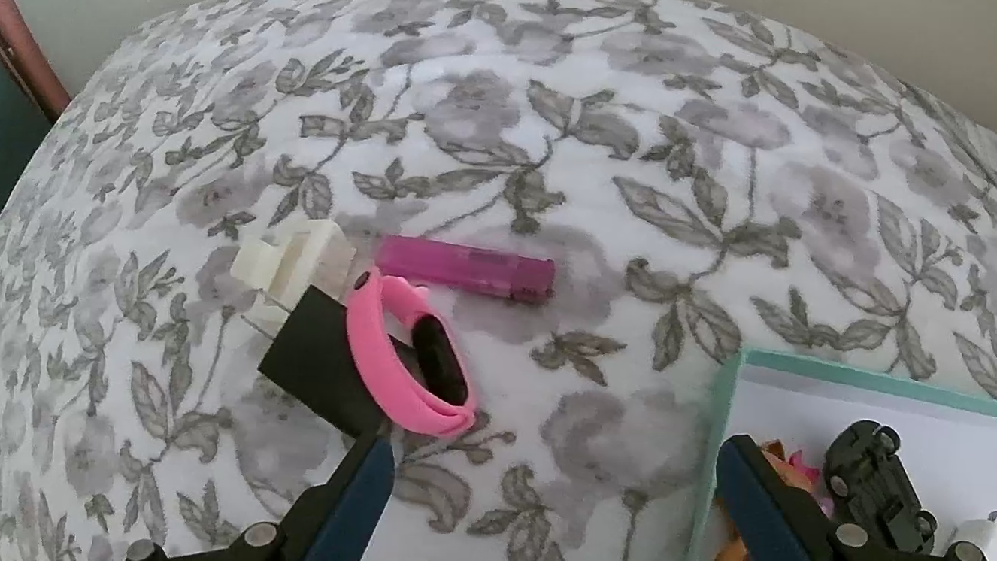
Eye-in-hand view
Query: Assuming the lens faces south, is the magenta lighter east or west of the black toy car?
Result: east
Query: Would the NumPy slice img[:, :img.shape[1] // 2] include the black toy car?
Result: no
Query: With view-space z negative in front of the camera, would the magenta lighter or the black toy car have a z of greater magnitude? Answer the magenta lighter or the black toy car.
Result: the magenta lighter
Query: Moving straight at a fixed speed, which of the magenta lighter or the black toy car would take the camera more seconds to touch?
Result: the magenta lighter
